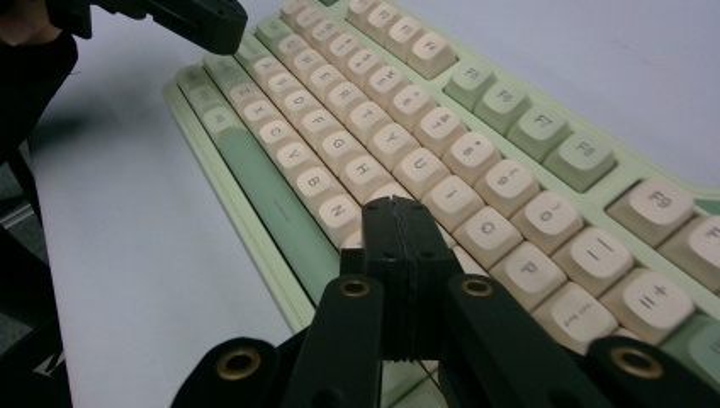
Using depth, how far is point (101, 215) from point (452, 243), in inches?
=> About 8 in.
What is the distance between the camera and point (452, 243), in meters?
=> That's 0.14 m.
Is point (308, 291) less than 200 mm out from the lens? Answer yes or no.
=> Yes
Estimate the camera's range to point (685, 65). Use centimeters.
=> Estimated at 19 cm.
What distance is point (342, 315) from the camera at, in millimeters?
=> Approximately 61 mm.
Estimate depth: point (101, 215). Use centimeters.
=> Depth: 21 cm.
